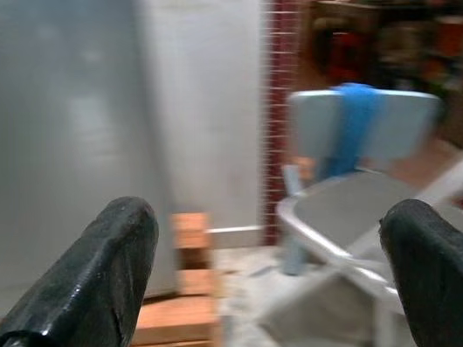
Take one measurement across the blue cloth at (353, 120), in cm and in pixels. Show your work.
True size ≈ 23.6 cm
Edge pixels: (347, 173), (358, 84)
Size in the image = √((358 − 347)² + (173 − 84)²) = 90 px
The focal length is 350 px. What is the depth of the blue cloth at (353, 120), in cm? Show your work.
Distance from the camera = focal length × true size ÷ size in the image = 350 × 23.6 ÷ 90 = 91.8 cm
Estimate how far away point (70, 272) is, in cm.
6.3
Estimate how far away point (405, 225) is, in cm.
8.9
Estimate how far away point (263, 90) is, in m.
1.056
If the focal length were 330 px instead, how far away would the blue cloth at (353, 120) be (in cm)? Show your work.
Distance from the camera = focal length × true size ÷ size in the image = 330 × 23.6 ÷ 90 = 86.5 cm
